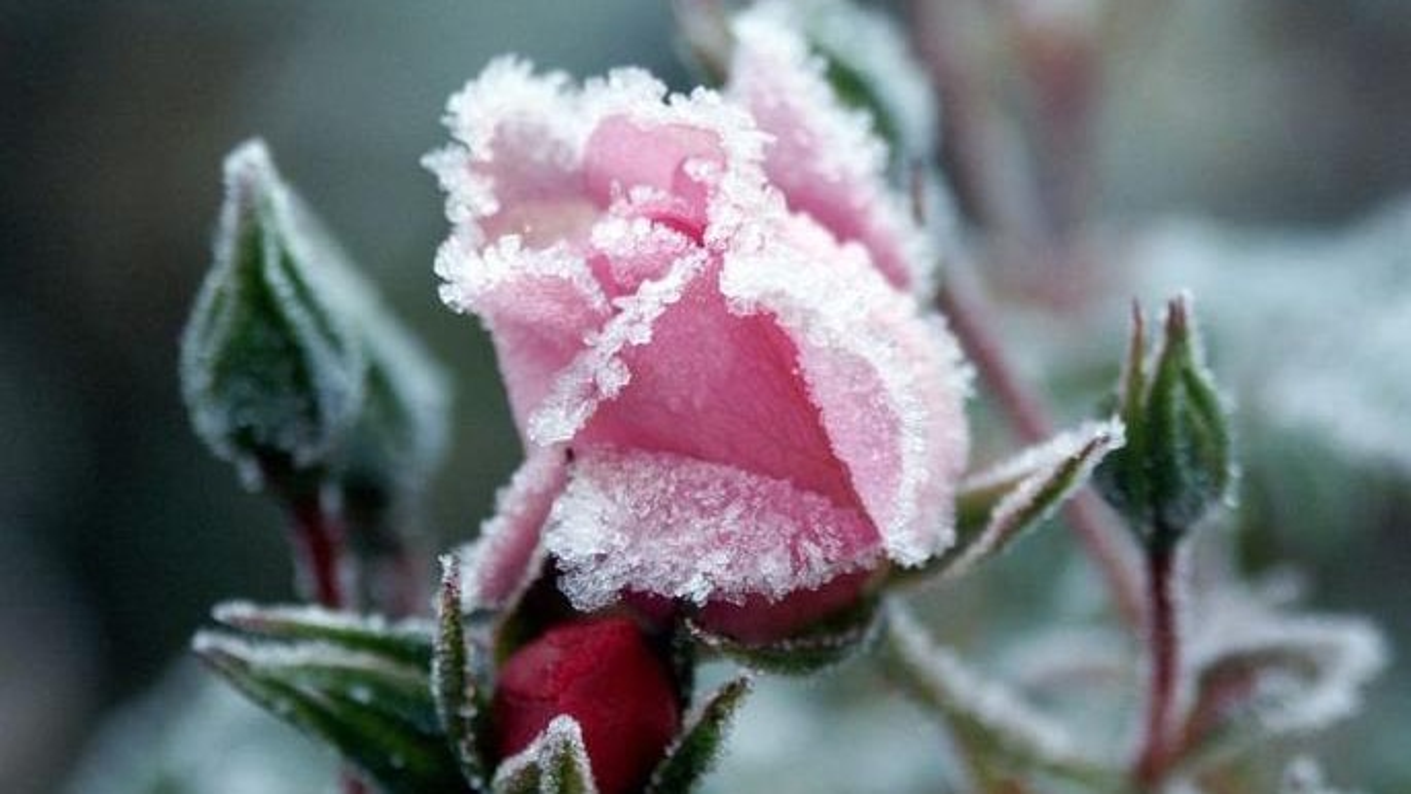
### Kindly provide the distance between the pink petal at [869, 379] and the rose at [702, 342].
1.1cm

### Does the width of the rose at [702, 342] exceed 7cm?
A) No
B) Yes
A

